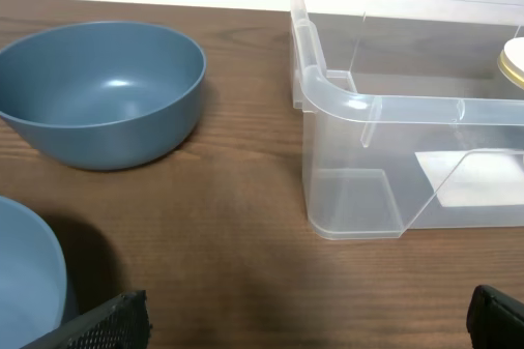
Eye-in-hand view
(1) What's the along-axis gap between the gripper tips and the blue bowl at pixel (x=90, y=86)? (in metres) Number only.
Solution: 0.281
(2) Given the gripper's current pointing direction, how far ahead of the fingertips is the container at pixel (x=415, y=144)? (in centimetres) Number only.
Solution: 10.1
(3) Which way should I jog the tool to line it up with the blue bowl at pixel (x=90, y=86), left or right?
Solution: left
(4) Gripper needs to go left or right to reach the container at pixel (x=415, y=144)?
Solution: right
